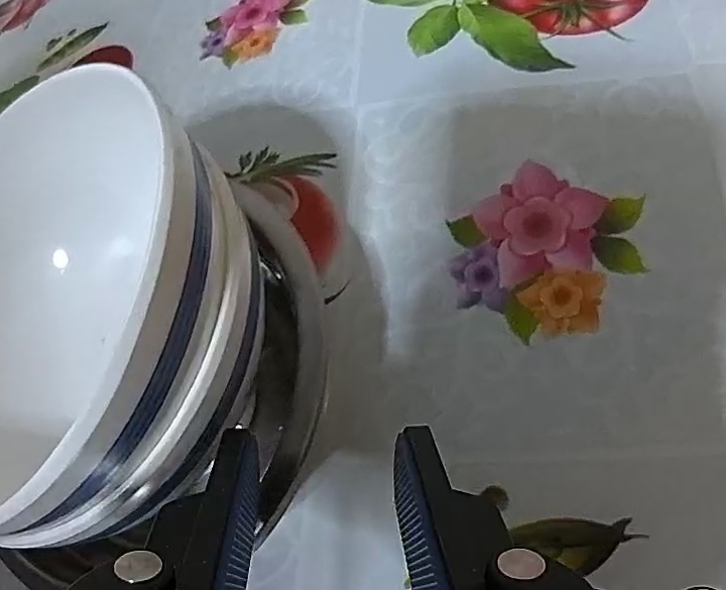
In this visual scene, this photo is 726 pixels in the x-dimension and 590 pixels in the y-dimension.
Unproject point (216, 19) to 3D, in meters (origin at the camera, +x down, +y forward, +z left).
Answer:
(-0.135, 0.278, 0.070)

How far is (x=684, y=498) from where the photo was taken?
13.3 centimetres

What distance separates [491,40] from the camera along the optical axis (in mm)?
213

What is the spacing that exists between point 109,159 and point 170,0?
206mm

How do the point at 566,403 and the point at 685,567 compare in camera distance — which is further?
the point at 566,403

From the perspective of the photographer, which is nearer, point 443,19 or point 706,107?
point 706,107

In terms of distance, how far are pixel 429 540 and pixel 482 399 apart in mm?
78

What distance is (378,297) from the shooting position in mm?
184

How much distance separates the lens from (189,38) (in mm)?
278

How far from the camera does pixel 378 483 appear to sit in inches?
6.34

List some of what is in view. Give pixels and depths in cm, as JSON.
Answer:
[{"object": "stacked bowls", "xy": [59, 307], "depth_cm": 15.6}]

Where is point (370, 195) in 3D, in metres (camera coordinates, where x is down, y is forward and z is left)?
(-0.033, 0.201, -0.003)

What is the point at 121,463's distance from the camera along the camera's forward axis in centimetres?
9.7

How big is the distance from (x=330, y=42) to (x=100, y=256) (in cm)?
13.9

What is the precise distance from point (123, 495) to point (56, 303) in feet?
0.247

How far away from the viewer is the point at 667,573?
0.415ft

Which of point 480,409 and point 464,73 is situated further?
point 464,73

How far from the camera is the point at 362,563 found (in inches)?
6.02
